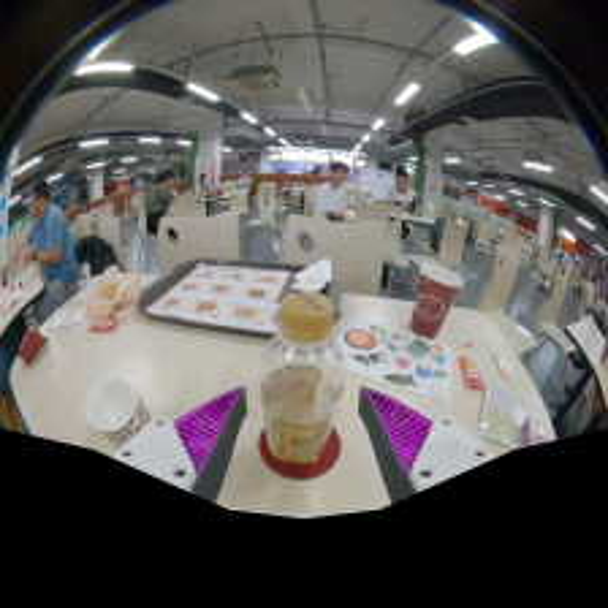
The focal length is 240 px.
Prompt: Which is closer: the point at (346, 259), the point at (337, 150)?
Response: the point at (346, 259)

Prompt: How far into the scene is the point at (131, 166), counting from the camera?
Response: 510 cm

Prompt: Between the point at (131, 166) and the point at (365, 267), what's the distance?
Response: 853 cm

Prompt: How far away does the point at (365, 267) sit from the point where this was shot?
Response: 79 cm

